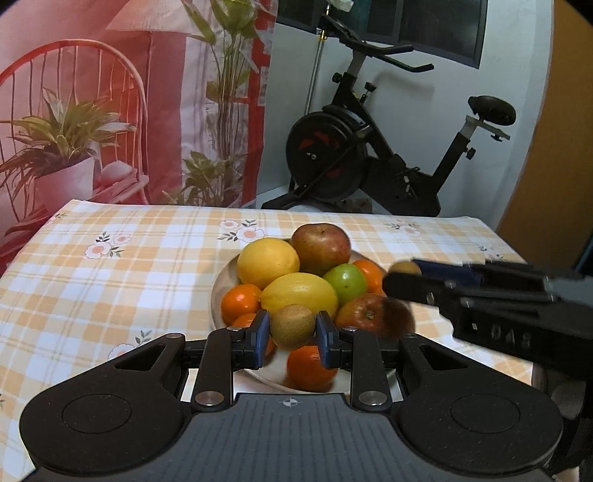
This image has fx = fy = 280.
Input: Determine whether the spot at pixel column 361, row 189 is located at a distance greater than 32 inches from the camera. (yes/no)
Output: Yes.
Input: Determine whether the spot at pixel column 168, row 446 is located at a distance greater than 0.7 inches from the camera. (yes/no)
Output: Yes.
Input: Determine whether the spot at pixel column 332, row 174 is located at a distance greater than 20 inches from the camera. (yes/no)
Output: Yes.
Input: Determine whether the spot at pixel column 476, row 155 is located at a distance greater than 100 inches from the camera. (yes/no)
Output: No.
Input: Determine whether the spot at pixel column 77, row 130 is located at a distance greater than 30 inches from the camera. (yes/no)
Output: No.
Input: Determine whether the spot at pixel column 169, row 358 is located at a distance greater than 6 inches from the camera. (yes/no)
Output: No.
